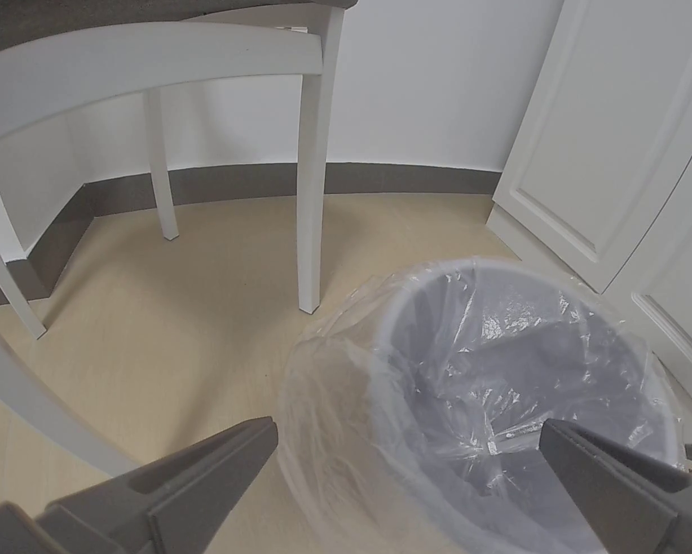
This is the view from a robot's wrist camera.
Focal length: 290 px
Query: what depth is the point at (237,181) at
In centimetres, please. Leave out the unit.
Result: 72.4
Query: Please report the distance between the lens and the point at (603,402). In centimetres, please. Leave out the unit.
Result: 16.6
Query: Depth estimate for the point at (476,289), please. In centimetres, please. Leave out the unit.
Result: 21.8
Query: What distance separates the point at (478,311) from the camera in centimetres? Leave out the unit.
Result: 21.9
